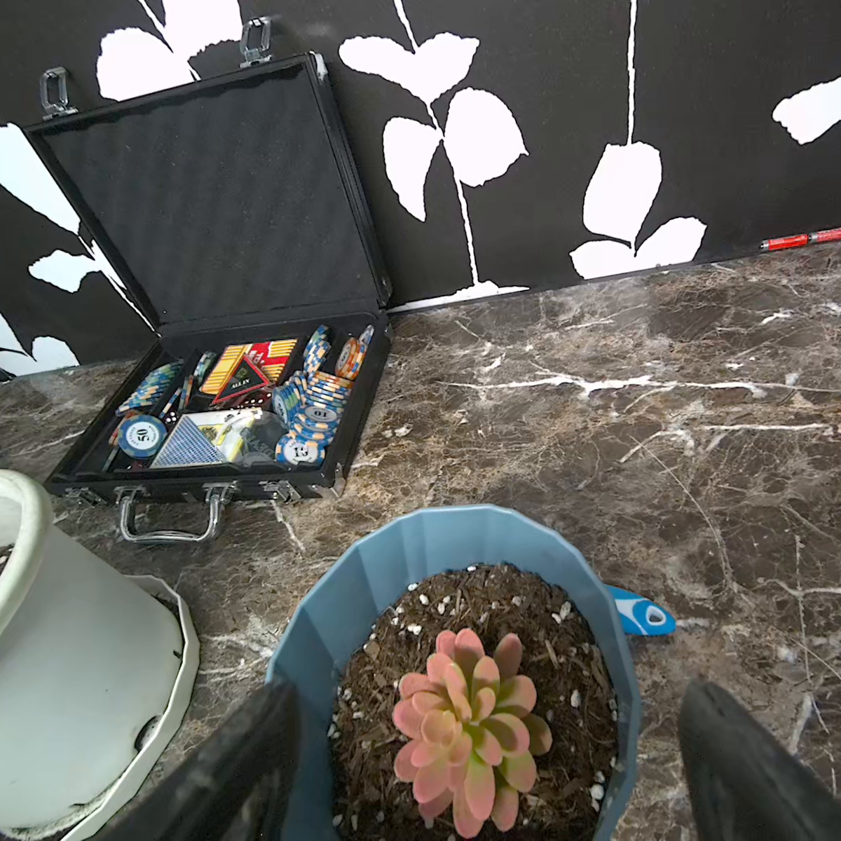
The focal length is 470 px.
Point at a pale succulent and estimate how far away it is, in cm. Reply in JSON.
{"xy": [468, 722], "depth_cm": 17.7}
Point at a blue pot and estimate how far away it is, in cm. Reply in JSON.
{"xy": [435, 541], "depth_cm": 22.2}
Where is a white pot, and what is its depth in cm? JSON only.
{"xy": [10, 731], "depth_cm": 22.5}
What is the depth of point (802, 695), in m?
0.24
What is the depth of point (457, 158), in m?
0.44
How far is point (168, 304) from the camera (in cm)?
52.7
